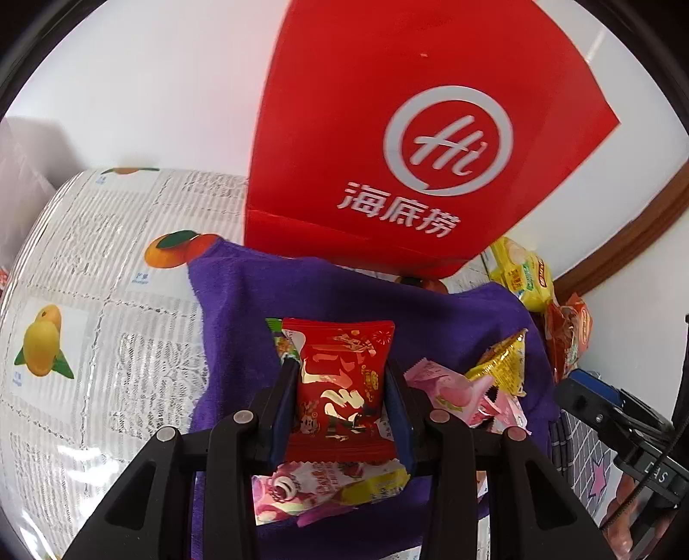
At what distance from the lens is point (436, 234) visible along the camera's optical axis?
0.206 meters

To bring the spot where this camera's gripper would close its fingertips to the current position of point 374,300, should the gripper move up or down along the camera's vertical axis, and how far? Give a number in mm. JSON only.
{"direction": "up", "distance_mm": 33}

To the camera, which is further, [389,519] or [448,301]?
[448,301]

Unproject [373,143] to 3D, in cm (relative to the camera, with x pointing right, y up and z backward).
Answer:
(2.0, 9.0, -13.3)

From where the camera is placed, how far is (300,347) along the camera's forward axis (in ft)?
0.383

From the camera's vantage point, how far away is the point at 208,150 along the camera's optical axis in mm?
235

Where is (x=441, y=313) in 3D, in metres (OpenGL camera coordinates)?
(0.097, -0.014, -0.239)

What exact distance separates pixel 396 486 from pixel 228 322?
0.139 metres

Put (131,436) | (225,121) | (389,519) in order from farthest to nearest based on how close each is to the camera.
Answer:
(225,121) → (389,519) → (131,436)

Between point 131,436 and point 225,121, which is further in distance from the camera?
point 225,121

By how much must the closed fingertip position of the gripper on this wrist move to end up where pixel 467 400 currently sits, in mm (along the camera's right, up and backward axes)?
(93, -38, -34)

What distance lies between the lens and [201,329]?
0.180 metres

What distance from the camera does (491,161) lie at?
0.135m

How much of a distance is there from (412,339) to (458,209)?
11.9 centimetres

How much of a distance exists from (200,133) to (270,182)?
0.149m

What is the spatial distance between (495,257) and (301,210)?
293mm

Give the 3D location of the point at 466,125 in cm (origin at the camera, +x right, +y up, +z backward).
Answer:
(7.3, 9.9, -11.4)

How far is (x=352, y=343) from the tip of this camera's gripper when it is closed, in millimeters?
20

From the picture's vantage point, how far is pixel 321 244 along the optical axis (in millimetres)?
219

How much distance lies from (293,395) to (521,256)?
364 millimetres

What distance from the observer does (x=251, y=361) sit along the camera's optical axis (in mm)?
165

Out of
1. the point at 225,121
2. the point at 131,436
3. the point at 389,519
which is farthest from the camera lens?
the point at 225,121

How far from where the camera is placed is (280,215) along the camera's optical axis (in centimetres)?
19.1

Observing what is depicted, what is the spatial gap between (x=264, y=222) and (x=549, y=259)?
0.566 meters

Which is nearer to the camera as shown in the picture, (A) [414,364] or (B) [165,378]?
(B) [165,378]

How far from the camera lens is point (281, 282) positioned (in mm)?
188

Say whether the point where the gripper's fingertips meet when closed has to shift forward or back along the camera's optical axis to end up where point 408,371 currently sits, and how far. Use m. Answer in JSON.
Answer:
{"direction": "forward", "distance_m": 0.083}
